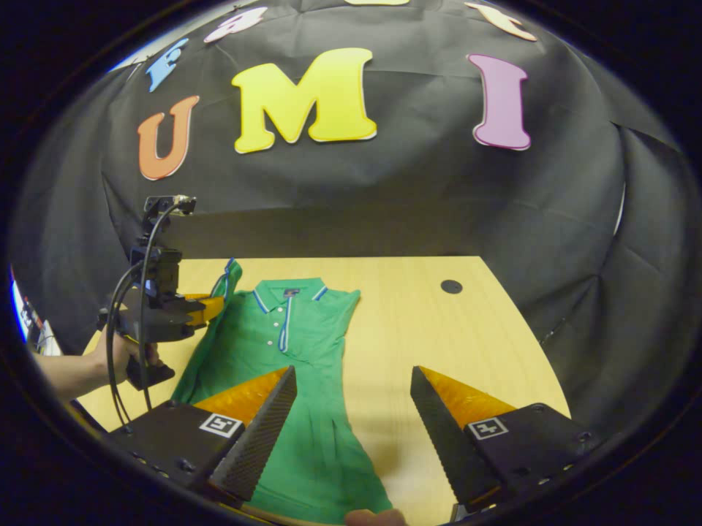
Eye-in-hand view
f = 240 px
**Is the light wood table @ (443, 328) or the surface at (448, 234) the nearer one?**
The light wood table @ (443, 328).

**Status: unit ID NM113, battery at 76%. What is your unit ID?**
My unit ID is NM113.

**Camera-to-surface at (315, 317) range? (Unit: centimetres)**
44.9 cm.

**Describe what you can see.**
A green polo shirt lies on a light wooden table between two grippers, one held by a person's hand at the left, with colourful letters on a black cloth behind.

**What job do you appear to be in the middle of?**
Folding a shirt

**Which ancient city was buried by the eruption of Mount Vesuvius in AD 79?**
Pompeii

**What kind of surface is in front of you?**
It is a light wooden tabletop with black cloth hung behind it.

